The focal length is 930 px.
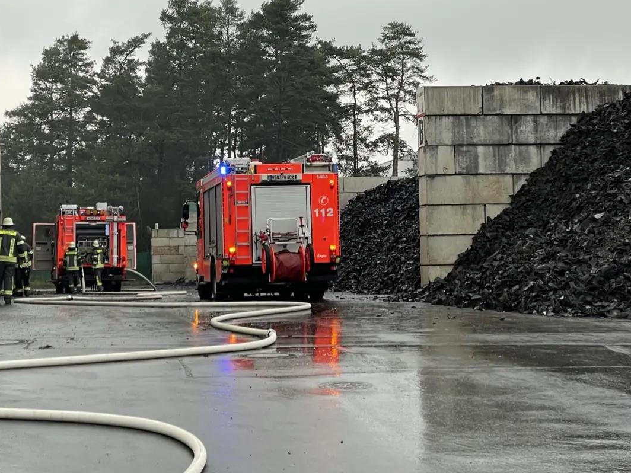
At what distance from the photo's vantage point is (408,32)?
63.0 metres

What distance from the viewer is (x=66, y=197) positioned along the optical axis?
6604 centimetres

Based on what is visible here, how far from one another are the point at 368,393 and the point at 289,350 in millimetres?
3071

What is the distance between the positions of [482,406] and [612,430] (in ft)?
3.23

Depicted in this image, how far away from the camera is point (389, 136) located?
62.7 m

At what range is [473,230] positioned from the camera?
19.3 meters

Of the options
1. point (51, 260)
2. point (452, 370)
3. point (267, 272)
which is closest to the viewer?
point (452, 370)

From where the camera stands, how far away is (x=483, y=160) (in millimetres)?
19286

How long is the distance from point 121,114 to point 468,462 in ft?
201

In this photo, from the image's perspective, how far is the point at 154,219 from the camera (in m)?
62.0

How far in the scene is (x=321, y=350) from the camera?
32.3ft

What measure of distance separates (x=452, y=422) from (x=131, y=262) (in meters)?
30.6

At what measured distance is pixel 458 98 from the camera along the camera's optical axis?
19.1 metres

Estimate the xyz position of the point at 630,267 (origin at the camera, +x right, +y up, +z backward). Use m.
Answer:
(4.86, -0.48, -14.60)

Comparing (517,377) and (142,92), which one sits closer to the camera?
(517,377)

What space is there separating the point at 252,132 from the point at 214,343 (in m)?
48.3

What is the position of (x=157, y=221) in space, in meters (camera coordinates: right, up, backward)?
(-10.50, 0.97, -61.63)

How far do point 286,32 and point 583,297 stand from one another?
46687 mm

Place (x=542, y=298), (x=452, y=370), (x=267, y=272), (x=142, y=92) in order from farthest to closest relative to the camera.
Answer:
1. (x=142, y=92)
2. (x=267, y=272)
3. (x=542, y=298)
4. (x=452, y=370)

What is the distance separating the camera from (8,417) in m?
5.74

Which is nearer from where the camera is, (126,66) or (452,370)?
(452,370)

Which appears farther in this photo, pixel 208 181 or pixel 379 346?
pixel 208 181

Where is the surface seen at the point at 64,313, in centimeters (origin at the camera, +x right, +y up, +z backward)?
(-445, -136, -1636)
